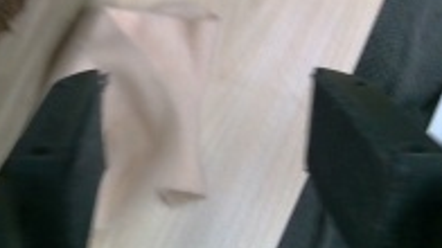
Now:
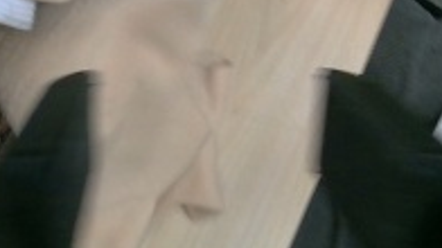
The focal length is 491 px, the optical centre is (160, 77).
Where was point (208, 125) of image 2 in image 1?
[190, 92]
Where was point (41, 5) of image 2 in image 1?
out of view
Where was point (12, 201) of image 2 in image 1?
on the gripper
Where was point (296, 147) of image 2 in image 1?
[292, 120]
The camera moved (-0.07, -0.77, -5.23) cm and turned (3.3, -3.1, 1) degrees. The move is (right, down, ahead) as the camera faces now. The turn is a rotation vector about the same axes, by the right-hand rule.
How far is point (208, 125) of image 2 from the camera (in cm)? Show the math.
Match in image 1: (190, 92)
Lens distortion: small
With the camera's turn undone = (190, 92) rotated by (-3.3, 3.1, -1) degrees = (217, 120)
Parallax in x = 217 - 208 = 9 px, too small to triangulate
Estimated depth ~ 29.4 cm
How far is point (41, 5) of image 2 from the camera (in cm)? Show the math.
Match in image 1: out of view, so can't triangulate
Estimated depth ~ 26.5 cm
